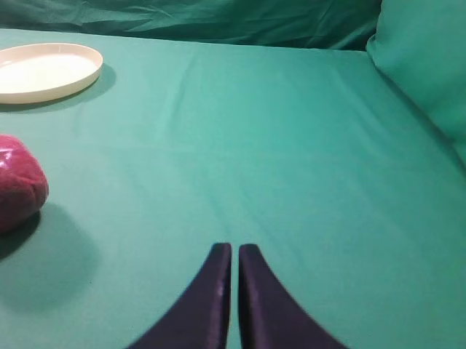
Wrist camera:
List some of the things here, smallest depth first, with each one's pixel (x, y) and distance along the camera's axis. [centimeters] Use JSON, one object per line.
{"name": "red apple", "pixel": [24, 186], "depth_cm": 27.3}
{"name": "beige plate", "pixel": [32, 73], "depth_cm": 53.7}

